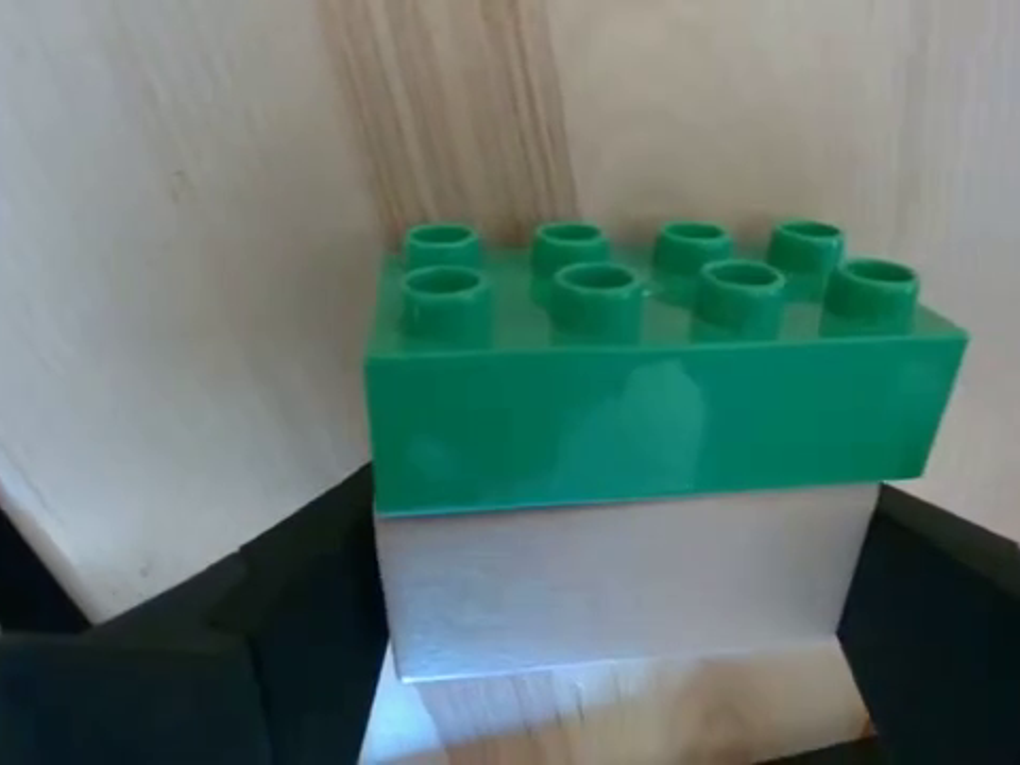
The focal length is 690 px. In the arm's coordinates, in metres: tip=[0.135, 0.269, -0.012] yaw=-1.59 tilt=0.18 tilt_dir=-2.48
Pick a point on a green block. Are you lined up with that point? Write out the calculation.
Green block: at (600, 372)
Where the gripper would land: (609, 496)
Offset right in the image ≈ -0.007 m
Offset up in the image ≈ 0.036 m
Image right, in the arm's axes = (cos(yaw), sin(yaw)) = (cos(-1.59), sin(-1.59)) = (-0.019, -1.000)
Image up, in the arm's axes = (-sin(yaw), cos(yaw)) = (1.000, -0.019)
Move = offset right × image right + offset up × image up = -0.007 × (-0.019, -1.000) + 0.036 × (1.000, -0.019) = (0.036, 0.006) m
Target = tip + move = (0.135, 0.269) + (0.036, 0.006) = (0.171, 0.275) m
Length of the move = √(0.036² + 0.006²) = 0.036 m
Lined up (within 0.02 m)? 0.036 ≥ 0.02, so no
